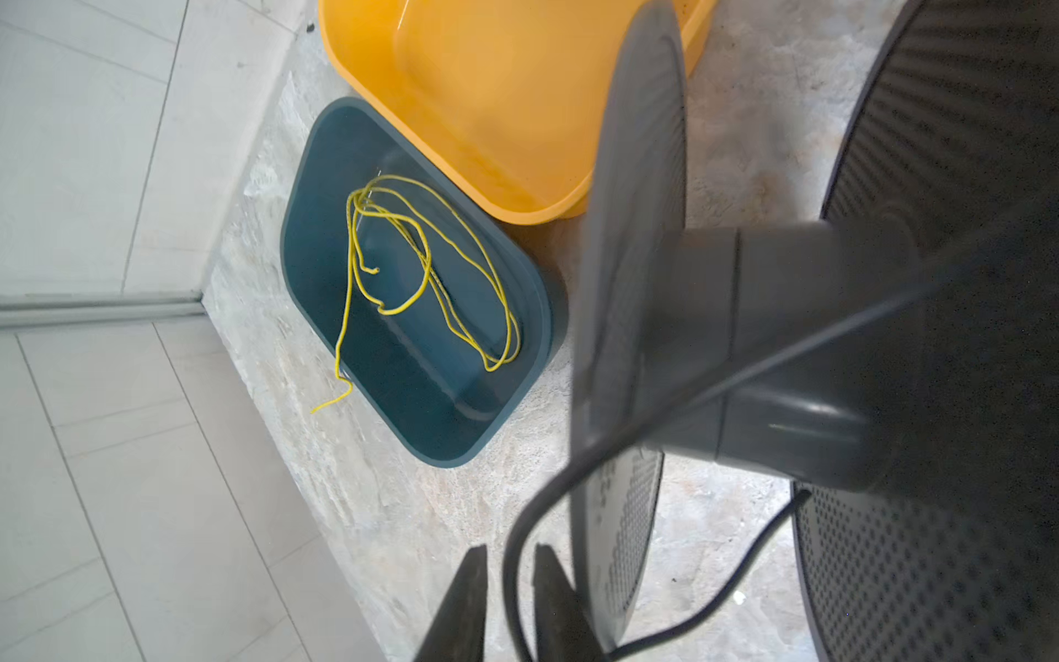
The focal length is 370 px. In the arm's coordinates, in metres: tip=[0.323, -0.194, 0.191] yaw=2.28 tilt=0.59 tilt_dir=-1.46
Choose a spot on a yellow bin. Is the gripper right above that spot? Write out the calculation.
Yellow bin: at (487, 76)
Going straight down, the gripper lands at: (636, 394)
Error right in the picture ≈ -0.112 m
Error up in the picture ≈ 0.209 m
Picture right, in the arm's axes = (cos(yaw), sin(yaw)) = (cos(2.28), sin(2.28)) = (-0.651, 0.759)
Picture up, in the arm's axes = (-sin(yaw), cos(yaw)) = (-0.759, -0.651)
Move = error right · picture right + error up · picture up = -0.112 · (-0.651, 0.759) + 0.209 · (-0.759, -0.651) = (-0.086, -0.221) m
Target = tip + move = (0.323, -0.194) + (-0.086, -0.221) = (0.237, -0.415) m
Distance to move = √((-0.086)² + (-0.221)²) = 0.237 m
Lined up (within 0.02 m)? 0.237 ≥ 0.02, so no
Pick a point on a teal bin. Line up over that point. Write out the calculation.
Teal bin: at (443, 403)
Going straight down, the gripper lands at: (636, 394)
Error right in the picture ≈ -0.158 m
Error up in the picture ≈ -0.023 m
Picture right, in the arm's axes = (cos(yaw), sin(yaw)) = (cos(2.28), sin(2.28)) = (-0.651, 0.759)
Picture up, in the arm's axes = (-sin(yaw), cos(yaw)) = (-0.759, -0.651)
Move = error right · picture right + error up · picture up = -0.158 · (-0.651, 0.759) + (-0.023) · (-0.759, -0.651) = (0.120, -0.105) m
Target = tip + move = (0.323, -0.194) + (0.120, -0.105) = (0.443, -0.299) m
Distance to move = √(0.120² + (-0.105)²) = 0.159 m
Lined up to begin with (within 0.02 m)? 0.159 ≥ 0.02, so no
